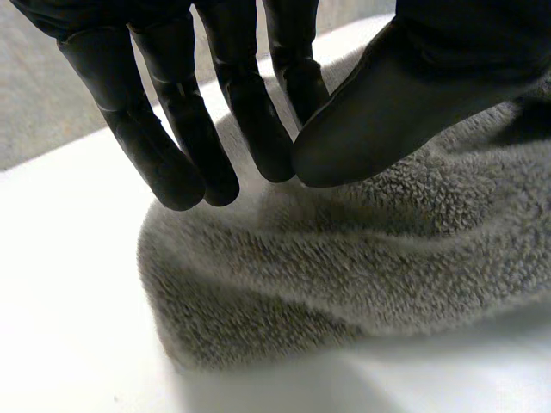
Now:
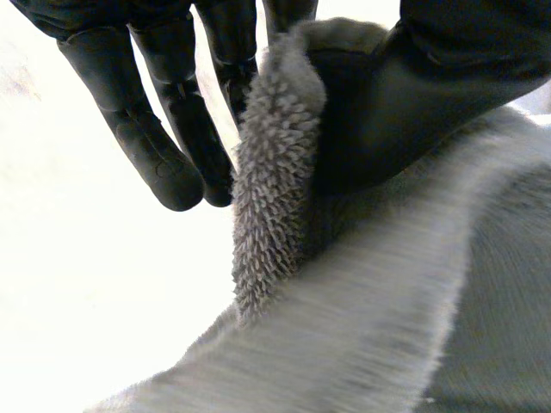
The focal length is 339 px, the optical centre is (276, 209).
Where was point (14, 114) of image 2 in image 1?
out of view
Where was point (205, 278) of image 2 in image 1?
[73, 164]
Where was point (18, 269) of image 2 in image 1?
out of view
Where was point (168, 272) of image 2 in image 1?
[34, 163]
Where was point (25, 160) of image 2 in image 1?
out of view
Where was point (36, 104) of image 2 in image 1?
out of view
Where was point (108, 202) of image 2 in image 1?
out of view
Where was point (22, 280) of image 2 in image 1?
out of view
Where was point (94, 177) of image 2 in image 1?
out of view
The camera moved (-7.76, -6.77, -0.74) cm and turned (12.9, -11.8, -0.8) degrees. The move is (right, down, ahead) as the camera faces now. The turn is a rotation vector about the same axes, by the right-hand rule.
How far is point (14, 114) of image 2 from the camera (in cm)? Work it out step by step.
Match in image 1: out of view, so can't triangulate
Estimated depth ≈ 56.7 cm
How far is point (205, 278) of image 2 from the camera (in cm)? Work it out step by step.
Match in image 1: (73, 164)
Lens distortion: small
Without the rotation = (73, 164) rotated by (-12.9, 11.8, 0.8) degrees = (159, 239)
Parallax in x = 159 − 205 = -46 px
Pixels from centre = 159 − 276 = -117 px
Depth = (focal length × move right − pixels from centre × move ahead) ÷ parallax = (339 × (-7.76) − (-117) × (-0.74)) ÷ (-46) = (-2630.64 − 86.58) ÷ (-46) = -2717.22 ÷ (-46) = 59.1 cm
